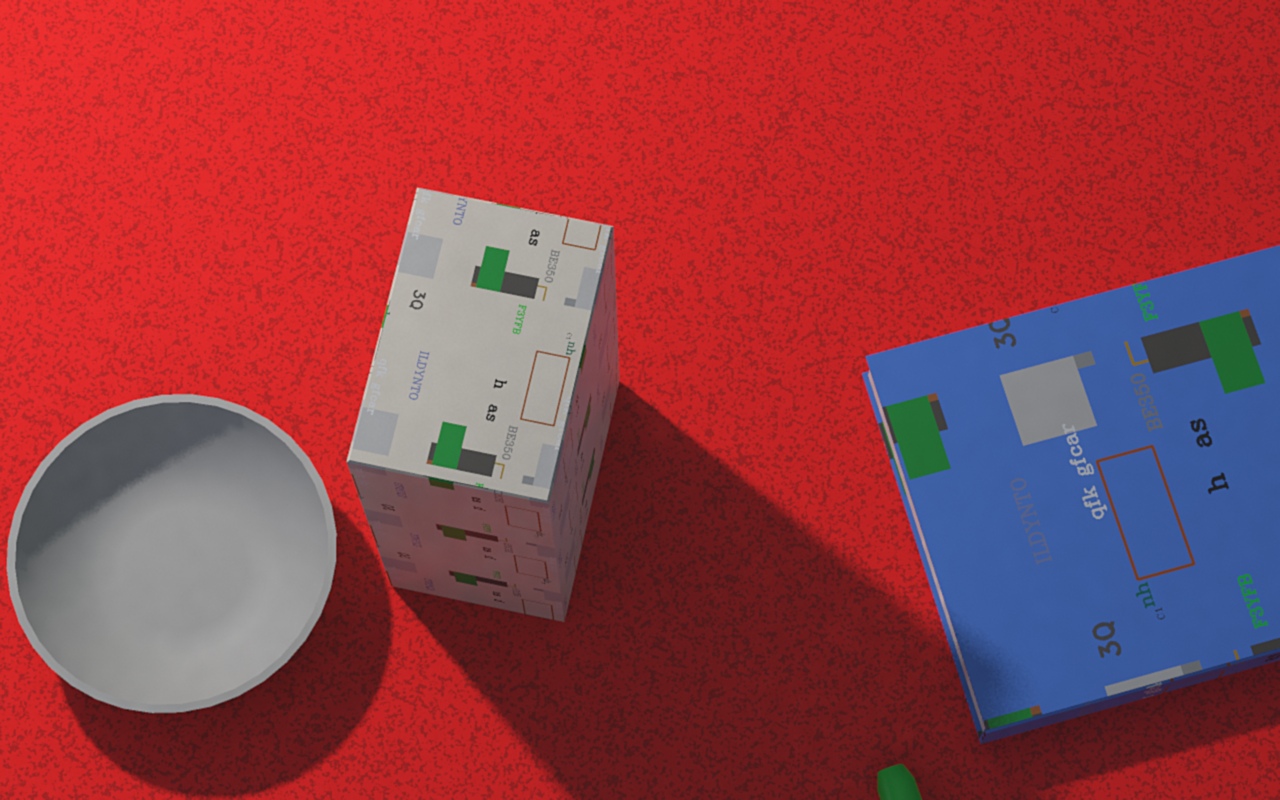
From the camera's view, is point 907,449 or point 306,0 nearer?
point 907,449

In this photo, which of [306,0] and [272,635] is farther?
[306,0]

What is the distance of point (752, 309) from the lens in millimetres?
1088

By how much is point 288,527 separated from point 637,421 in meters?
0.138

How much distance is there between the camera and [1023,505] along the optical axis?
3.417 ft

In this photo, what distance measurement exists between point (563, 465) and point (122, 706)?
0.670 ft

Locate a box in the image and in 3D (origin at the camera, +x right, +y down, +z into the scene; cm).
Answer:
[489,403], at (-4.8, 0.1, 90.9)

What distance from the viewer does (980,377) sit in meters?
1.057

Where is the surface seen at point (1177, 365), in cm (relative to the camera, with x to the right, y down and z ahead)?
(20.1, -1.3, 105.8)

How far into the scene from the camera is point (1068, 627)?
1027 mm

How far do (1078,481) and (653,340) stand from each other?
170 millimetres

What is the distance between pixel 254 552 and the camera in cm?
105.5

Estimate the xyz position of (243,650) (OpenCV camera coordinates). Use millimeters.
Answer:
(-146, 92, 1039)

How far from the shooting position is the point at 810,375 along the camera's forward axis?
1080mm

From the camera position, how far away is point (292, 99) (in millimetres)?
1117

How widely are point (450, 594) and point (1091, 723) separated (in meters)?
0.241

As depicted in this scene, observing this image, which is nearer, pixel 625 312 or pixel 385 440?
pixel 385 440

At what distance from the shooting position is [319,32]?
1126mm
